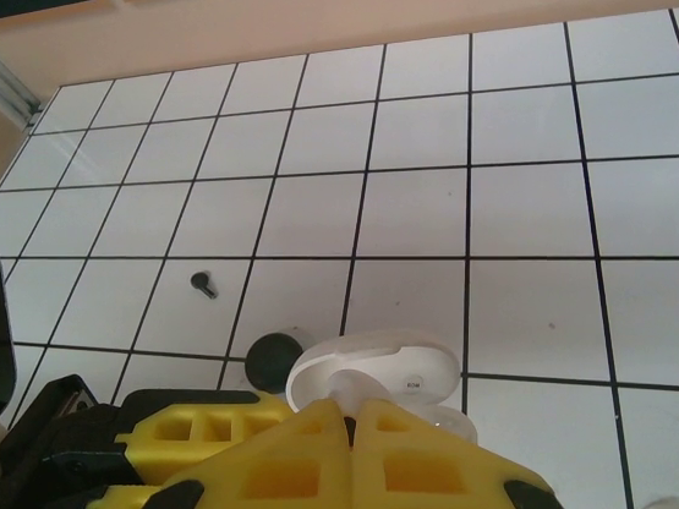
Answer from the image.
Estimate how far from the lens the black earbud near (203, 284) is. Tell me briefly.
Roughly 45.6 centimetres from the viewpoint.
please estimate depth for the point at (27, 453)
Tell me briefly.
Looks like 13.5 centimetres.
So how far away from us is the point at (570, 129) in this picture? Tell me briefly.
Roughly 44.7 centimetres.
Would you say the point at (496, 25) lies more than 90 centimetres from where the camera is?
Nope.
